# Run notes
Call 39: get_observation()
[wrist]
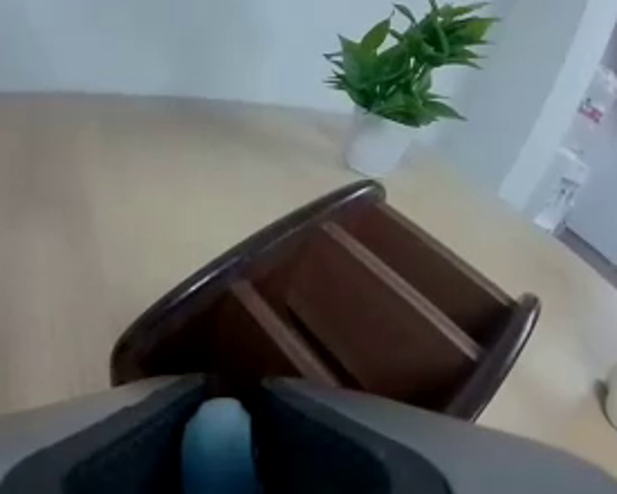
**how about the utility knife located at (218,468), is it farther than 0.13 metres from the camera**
No.

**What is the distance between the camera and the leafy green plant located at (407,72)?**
It's 0.397 metres away.

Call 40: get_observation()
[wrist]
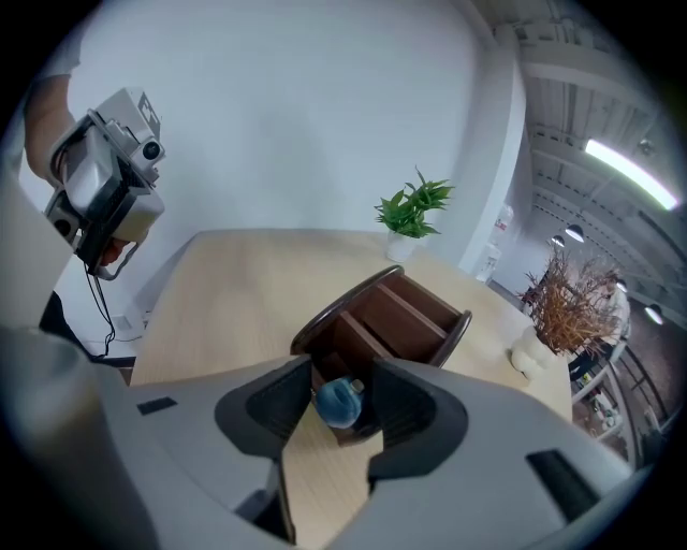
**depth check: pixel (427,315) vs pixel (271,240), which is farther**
Pixel (271,240) lies farther out.

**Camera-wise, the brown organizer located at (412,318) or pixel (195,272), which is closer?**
Pretty sure it's the brown organizer located at (412,318).

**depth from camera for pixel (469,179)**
About 0.781 metres from the camera.

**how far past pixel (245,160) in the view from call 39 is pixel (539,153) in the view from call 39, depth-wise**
Something like 0.621 metres.

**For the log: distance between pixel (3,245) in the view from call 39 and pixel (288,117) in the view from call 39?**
Roughly 0.532 metres in a straight line.

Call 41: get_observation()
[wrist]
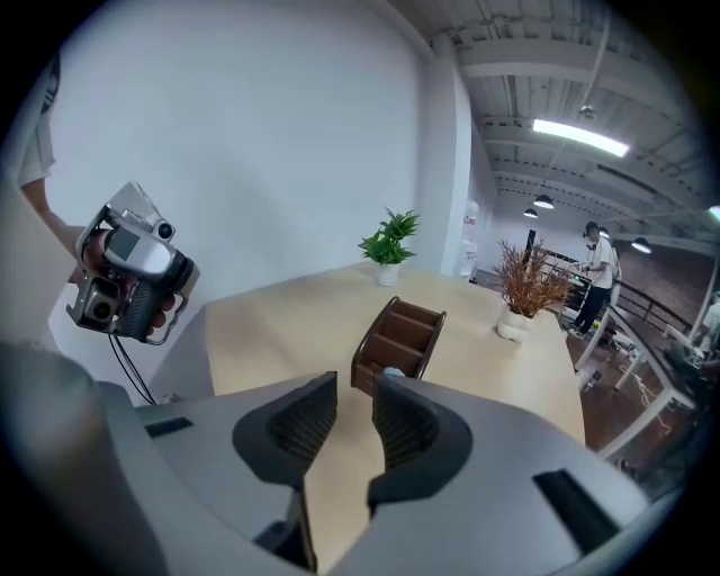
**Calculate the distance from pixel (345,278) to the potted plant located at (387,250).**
Roughly 0.225 metres.

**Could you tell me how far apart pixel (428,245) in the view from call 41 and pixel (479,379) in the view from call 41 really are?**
That's roughly 1.088 metres.

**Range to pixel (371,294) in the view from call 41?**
It's roughly 0.573 metres from the lens.

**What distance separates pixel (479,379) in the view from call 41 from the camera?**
The camera is 0.256 metres from pixel (479,379) in the view from call 41.

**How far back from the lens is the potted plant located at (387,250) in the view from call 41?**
0.564 metres from the camera.

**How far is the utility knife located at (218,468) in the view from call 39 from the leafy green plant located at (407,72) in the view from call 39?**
I'd say 0.444 metres.

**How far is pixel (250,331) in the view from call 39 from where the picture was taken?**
About 0.132 metres from the camera.

